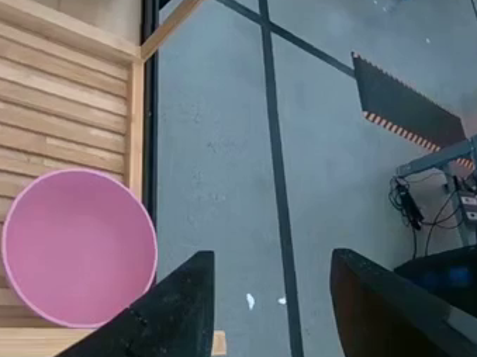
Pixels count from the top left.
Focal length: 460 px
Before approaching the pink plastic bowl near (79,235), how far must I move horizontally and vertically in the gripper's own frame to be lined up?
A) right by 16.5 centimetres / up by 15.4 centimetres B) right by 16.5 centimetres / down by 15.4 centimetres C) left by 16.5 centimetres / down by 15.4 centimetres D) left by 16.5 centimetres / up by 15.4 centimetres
C)
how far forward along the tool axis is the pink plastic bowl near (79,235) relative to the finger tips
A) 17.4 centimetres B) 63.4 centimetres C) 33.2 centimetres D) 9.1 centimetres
C)
